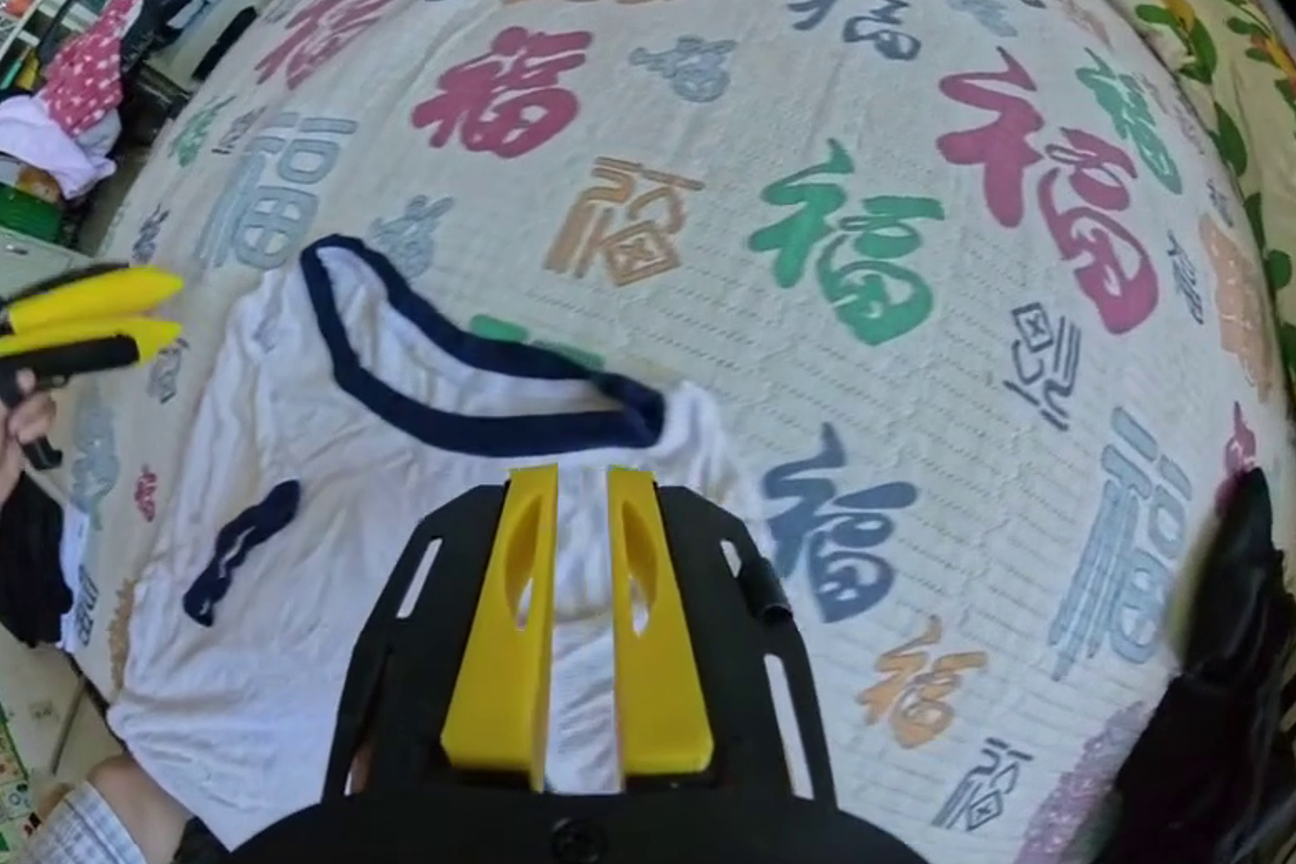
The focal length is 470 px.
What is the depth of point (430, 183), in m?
0.228
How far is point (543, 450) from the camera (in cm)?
20.3
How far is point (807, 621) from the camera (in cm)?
18.6
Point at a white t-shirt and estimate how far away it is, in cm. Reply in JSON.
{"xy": [332, 380], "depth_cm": 23.5}
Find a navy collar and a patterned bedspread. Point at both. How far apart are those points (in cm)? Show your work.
Navy collar: at (632, 418), depth: about 18.5 cm
Patterned bedspread: at (815, 135), depth: about 18.3 cm
Gap in the image plane: about 18.2 cm
Depth gap = 18.5 - 18.3 = 0.2 cm
Straight-line distance = sqrt(gap in the image plane^2 + depth gap^2) = sqrt(18.2^2 + 0.2^2) = 18.2 cm
